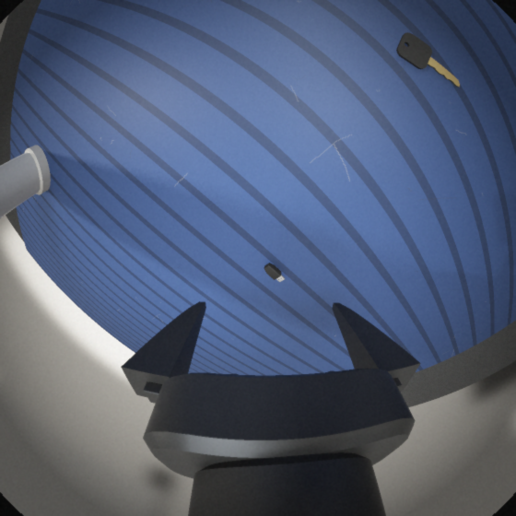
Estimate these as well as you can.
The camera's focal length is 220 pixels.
pixel <156, 292> L-R distance from jaws ... Left by 0.17 metres
pixel <361, 173> L-R distance from jaws ... Right by 0.07 metres
Euclidean distance to the plug near <274, 272> from fingertips ... 0.07 metres
pixel <259, 184> above/below tool axis (wrist cam) ... Up by 0.08 metres
pixel <259, 184> offset from the fingertips along pointing direction ... 0.06 metres
